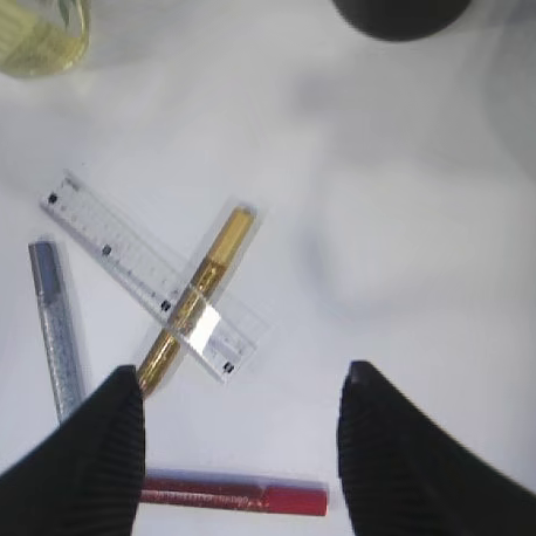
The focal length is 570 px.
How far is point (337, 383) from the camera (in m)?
0.312
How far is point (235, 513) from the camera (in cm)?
32.8
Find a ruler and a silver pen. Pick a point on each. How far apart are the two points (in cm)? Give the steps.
Ruler: pixel (213, 338), depth ≈ 32.8 cm
Silver pen: pixel (55, 315), depth ≈ 34.1 cm
Gap in the image plane ≈ 9.5 cm
Depth gap = 34.1 - 32.8 = 1.3 cm
Straight-line distance = sqrt(gap in the image plane^2 + depth gap^2) = sqrt(9.5^2 + 1.3^2) = 9.6 cm
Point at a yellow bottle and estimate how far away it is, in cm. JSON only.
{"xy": [23, 38], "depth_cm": 30.2}
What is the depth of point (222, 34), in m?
0.324
